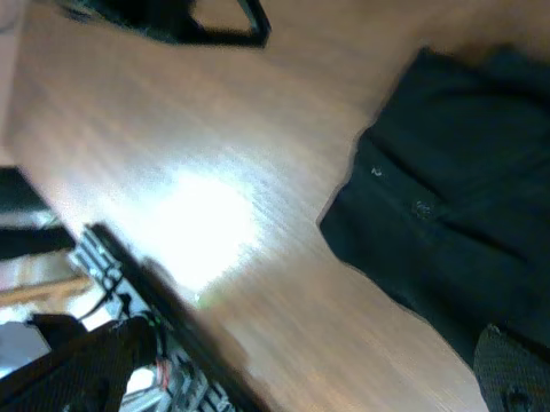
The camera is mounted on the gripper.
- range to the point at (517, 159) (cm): 20.2
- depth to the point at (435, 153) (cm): 22.7
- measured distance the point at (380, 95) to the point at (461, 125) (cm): 9.9
